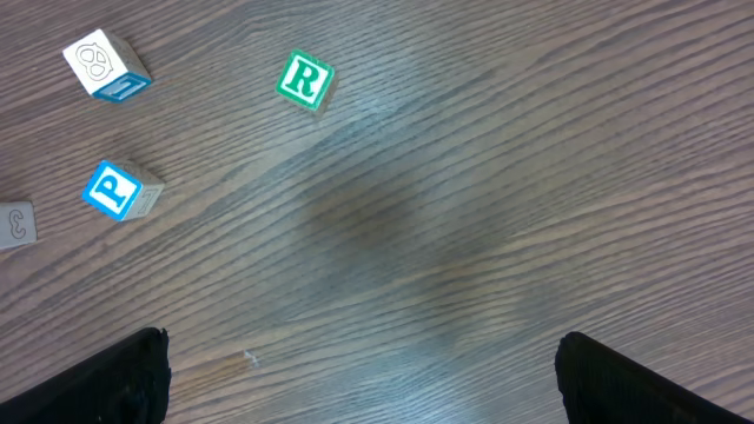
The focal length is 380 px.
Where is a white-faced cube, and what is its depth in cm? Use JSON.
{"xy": [100, 57], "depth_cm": 23.2}
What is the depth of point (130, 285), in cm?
28.1
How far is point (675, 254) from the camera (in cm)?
28.8
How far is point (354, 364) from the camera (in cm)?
29.2
